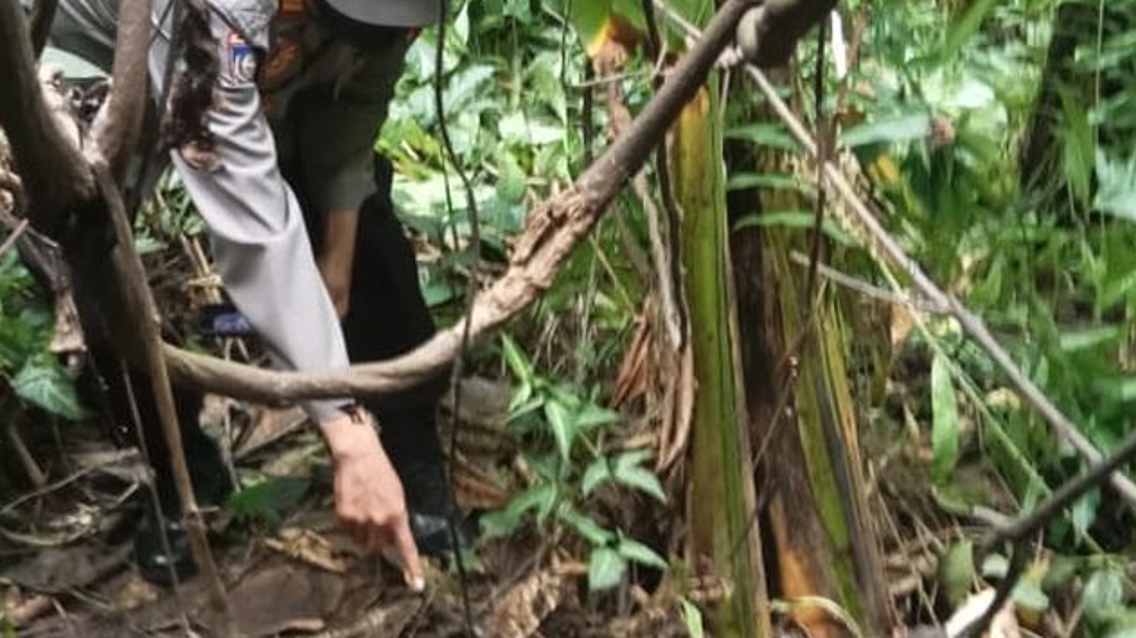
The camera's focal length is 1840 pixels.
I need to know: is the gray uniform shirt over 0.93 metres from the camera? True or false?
true
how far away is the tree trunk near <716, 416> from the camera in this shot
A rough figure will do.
2.2 metres
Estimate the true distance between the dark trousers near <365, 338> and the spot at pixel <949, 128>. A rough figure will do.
0.9 metres
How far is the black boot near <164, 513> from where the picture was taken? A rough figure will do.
2.6 metres
